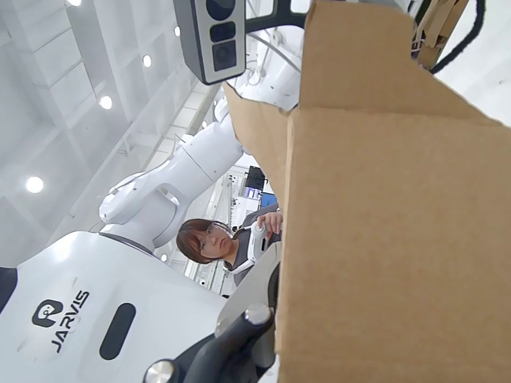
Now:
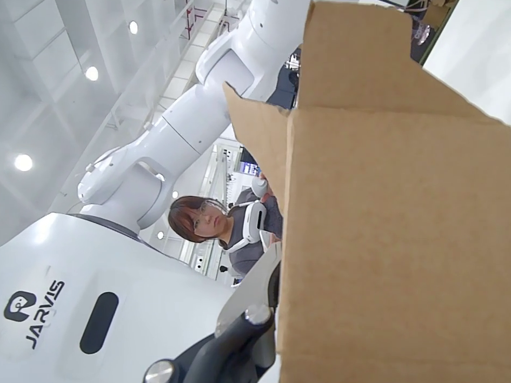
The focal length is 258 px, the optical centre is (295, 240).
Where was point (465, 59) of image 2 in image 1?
hidden
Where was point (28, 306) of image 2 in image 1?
[55, 313]
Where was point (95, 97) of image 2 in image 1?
[108, 124]
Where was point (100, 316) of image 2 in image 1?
[118, 325]
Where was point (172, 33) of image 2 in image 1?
[183, 67]
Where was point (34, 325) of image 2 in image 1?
[60, 331]
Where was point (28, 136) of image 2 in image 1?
[41, 159]
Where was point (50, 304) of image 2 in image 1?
[75, 312]
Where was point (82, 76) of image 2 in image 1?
[96, 104]
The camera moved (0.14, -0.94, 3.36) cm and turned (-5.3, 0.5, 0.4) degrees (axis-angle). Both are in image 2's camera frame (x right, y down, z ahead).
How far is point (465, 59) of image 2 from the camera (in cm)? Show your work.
In image 1: hidden, so can't triangulate
Estimated depth ≈ 36.2 cm
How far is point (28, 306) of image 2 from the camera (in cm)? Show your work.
In image 1: (55, 313)
Lens distortion: too large to triangulate
Estimated depth ≈ 25.4 cm
